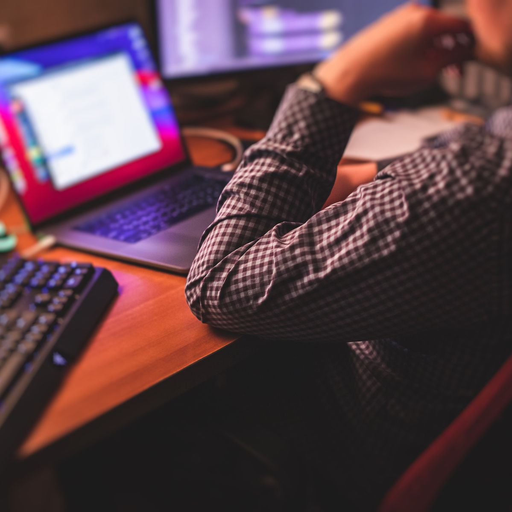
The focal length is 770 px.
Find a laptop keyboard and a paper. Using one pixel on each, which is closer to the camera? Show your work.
Laptop keyboard: at (156, 210), depth ≈ 106.1 cm
Paper: at (396, 133), depth ≈ 130.1 cm
Depths: 106.1 < 130.1
Closer to the camera: laptop keyboard
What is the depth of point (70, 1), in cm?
145.1
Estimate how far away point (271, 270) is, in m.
0.836
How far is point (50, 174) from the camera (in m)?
1.067
